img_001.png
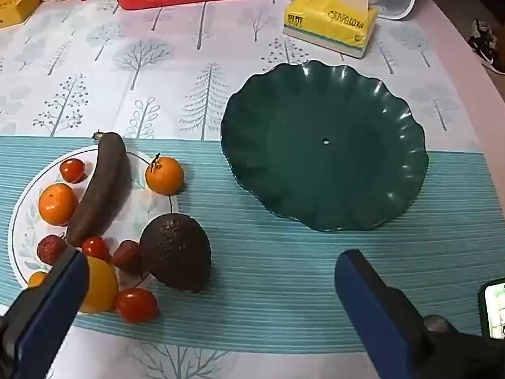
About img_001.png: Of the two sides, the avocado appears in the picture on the left.
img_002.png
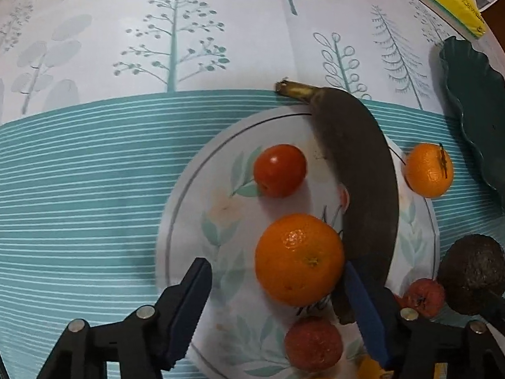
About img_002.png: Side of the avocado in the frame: right.
